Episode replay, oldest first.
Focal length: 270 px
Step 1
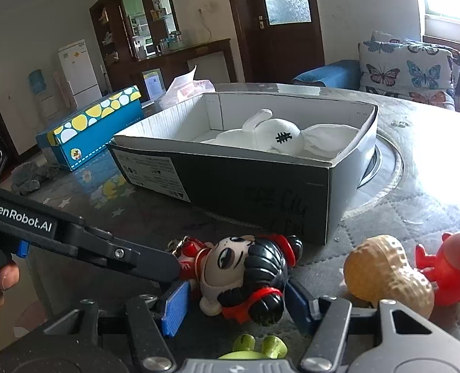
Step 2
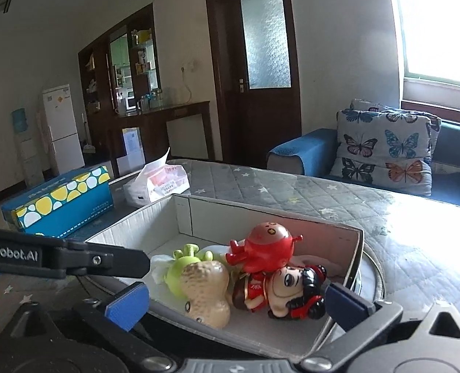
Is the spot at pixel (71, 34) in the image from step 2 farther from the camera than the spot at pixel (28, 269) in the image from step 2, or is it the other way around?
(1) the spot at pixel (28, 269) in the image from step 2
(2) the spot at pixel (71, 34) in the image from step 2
2
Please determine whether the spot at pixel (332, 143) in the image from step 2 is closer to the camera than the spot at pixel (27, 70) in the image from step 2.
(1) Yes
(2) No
1
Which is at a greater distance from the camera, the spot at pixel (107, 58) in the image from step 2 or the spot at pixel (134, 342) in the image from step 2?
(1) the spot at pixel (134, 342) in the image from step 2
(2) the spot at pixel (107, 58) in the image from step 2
2
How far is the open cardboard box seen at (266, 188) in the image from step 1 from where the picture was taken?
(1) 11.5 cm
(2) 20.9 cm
2
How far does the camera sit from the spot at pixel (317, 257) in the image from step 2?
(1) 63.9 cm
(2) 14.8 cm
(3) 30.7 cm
3
